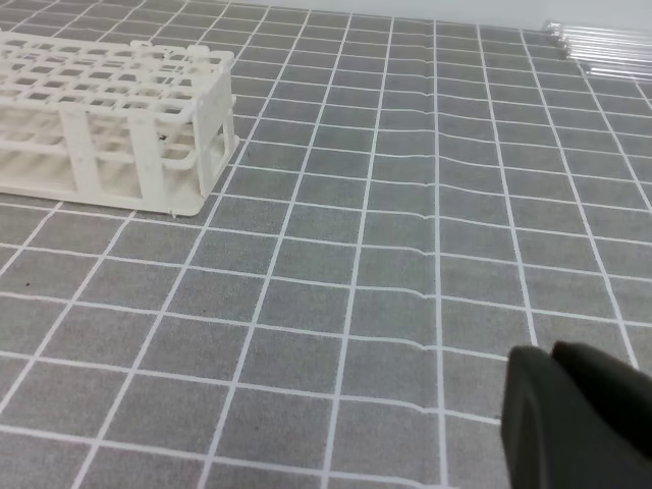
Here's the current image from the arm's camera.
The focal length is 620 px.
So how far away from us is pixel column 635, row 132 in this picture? 506 millimeters
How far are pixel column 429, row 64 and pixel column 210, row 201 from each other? 310 millimeters
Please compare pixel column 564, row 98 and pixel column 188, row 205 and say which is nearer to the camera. Pixel column 188, row 205
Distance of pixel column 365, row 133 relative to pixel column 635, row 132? 221 millimeters
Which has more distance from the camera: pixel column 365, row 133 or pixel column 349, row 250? Pixel column 365, row 133
